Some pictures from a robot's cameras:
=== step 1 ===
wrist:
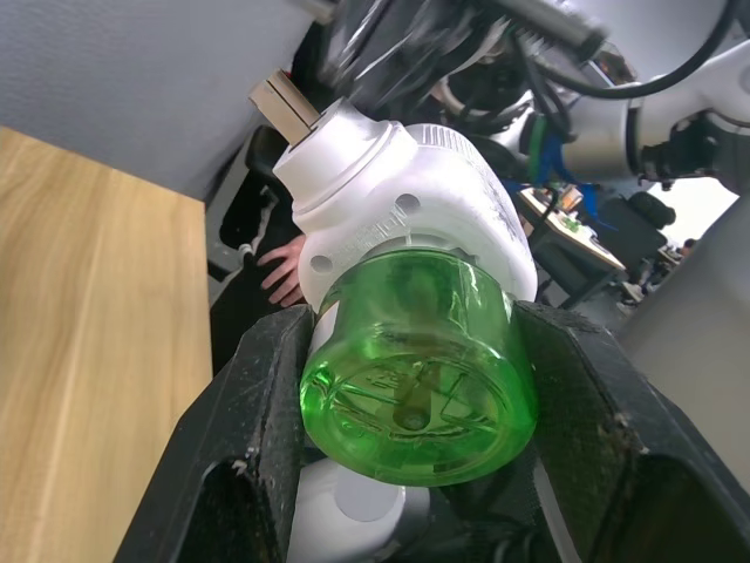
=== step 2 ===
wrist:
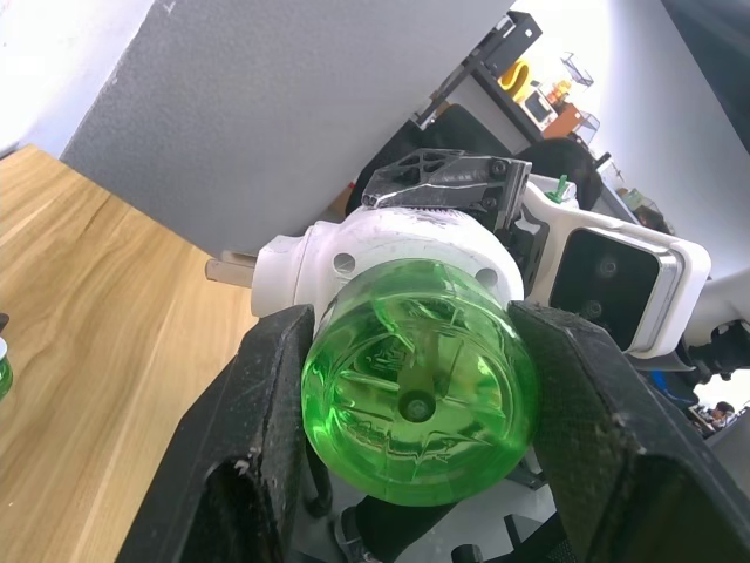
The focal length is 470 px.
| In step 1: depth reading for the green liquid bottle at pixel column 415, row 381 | 8.2 centimetres. |
